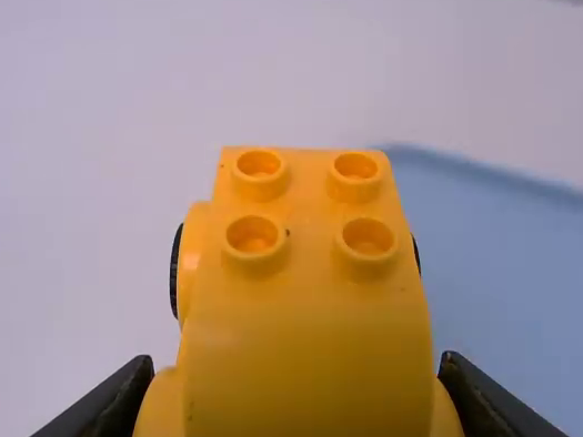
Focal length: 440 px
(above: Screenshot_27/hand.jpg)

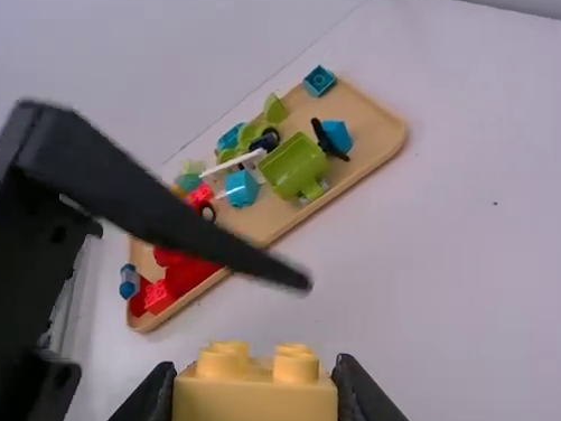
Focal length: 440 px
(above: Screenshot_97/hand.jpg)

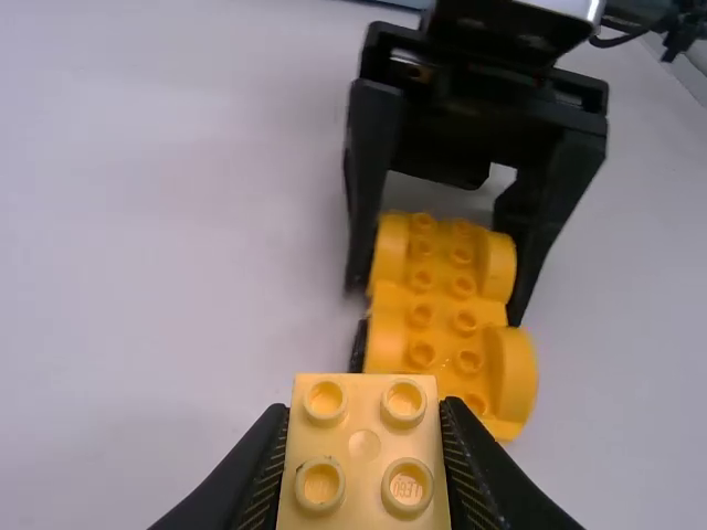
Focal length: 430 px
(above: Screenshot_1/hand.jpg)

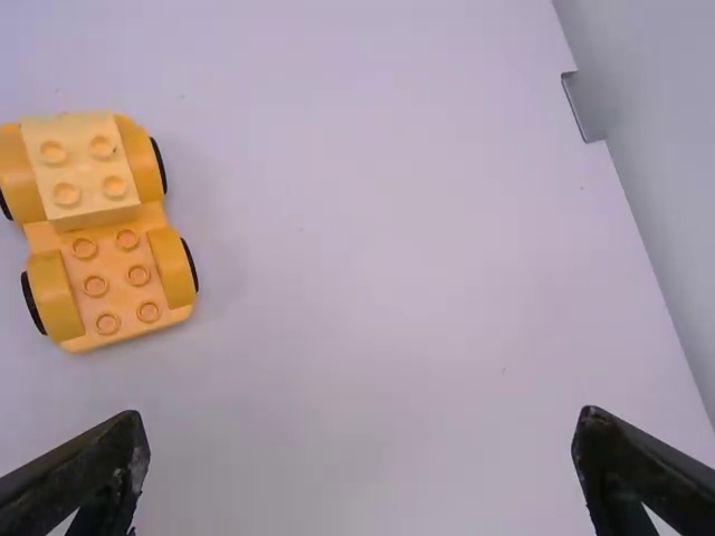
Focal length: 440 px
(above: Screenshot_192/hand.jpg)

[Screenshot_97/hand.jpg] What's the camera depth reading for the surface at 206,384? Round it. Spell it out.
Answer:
eight centimetres
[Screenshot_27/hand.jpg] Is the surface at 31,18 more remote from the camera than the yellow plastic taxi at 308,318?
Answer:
yep
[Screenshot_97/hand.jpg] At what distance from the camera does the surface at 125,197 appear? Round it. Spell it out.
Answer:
eleven centimetres
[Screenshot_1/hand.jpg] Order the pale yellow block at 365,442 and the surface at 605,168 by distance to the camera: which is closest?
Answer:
the pale yellow block at 365,442
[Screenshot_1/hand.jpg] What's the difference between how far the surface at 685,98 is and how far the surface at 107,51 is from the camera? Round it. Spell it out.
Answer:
nine centimetres
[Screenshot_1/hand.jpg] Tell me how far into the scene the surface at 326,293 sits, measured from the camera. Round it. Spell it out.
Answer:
eighteen centimetres
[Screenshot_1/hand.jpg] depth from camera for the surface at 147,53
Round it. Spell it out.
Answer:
twenty-nine centimetres
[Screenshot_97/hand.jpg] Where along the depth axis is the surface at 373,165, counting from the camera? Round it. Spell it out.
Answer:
forty-four centimetres
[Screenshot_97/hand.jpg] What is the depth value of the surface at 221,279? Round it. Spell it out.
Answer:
forty-seven centimetres
